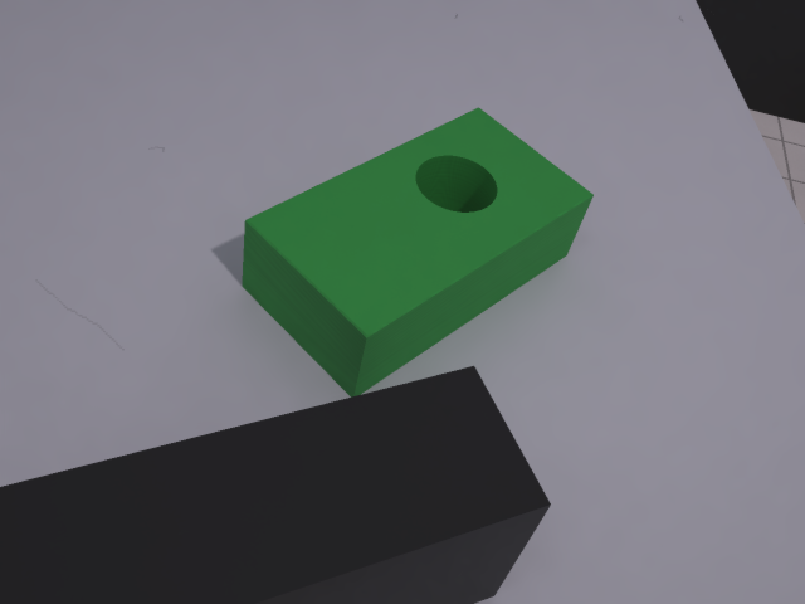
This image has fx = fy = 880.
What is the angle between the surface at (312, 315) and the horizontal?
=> Roughly 90 degrees
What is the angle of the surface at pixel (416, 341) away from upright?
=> Roughly 0 degrees
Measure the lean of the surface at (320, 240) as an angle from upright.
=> Roughly 90 degrees
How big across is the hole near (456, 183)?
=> Roughly 1.1 in
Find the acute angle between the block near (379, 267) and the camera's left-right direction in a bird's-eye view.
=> Roughly 43 degrees
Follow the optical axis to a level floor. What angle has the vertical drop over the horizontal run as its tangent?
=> Roughly 48 degrees
